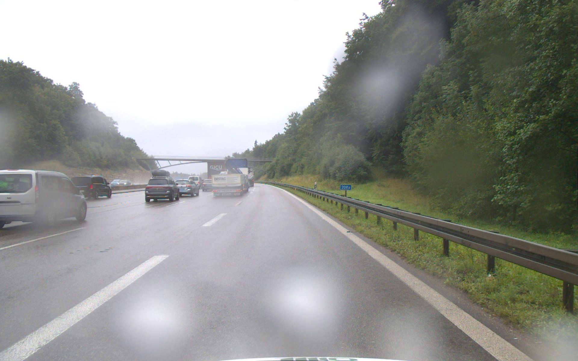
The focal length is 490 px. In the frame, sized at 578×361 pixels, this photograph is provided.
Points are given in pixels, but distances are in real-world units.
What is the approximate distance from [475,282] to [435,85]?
109 ft

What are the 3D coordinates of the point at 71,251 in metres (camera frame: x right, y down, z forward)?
(-4.78, 1.51, 10.46)

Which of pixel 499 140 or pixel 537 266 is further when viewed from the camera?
pixel 499 140

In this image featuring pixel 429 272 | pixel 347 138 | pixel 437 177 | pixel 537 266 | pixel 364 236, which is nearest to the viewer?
pixel 537 266

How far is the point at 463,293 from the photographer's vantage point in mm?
6555

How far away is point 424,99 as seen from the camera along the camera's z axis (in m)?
40.8

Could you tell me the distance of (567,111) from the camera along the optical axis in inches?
591

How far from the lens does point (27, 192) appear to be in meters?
14.6

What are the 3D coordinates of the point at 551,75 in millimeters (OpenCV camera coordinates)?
(7205, -2730, 13579)

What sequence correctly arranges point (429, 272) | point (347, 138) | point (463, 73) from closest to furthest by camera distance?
point (429, 272) < point (463, 73) < point (347, 138)

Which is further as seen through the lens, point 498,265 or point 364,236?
point 364,236

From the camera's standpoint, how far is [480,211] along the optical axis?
19.1 meters

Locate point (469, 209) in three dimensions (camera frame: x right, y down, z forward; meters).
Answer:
(6.85, 1.19, 18.94)

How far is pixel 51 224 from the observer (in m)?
15.4

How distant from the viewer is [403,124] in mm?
53159

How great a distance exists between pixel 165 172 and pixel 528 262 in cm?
2936

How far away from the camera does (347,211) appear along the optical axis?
68.4ft

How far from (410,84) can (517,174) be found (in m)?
30.7

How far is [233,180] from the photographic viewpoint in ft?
139

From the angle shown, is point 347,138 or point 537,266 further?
point 347,138

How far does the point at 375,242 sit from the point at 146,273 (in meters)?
5.69

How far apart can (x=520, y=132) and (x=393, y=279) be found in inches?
338

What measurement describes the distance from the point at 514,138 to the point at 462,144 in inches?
305
